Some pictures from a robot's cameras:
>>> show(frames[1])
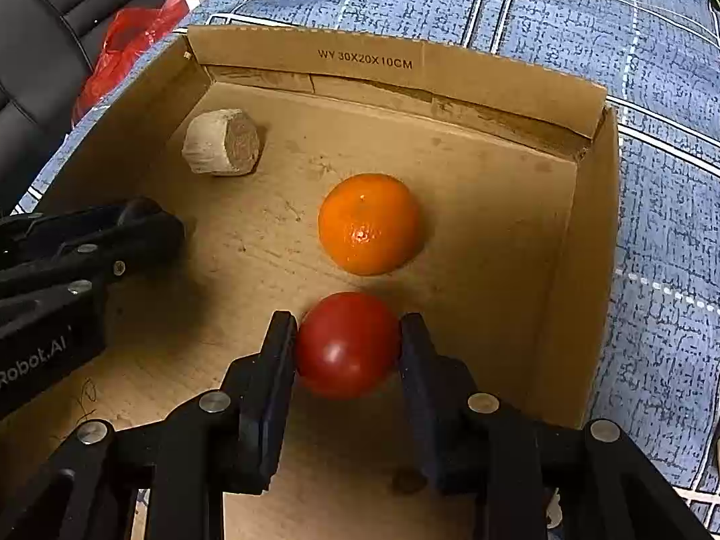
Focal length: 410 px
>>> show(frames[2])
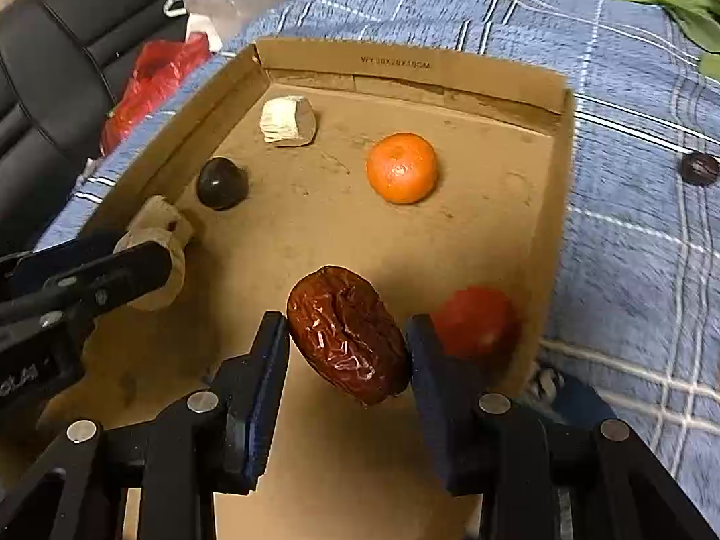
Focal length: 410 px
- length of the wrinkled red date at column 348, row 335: 4cm
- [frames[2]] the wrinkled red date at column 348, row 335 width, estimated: 3cm
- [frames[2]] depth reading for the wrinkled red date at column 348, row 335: 11cm
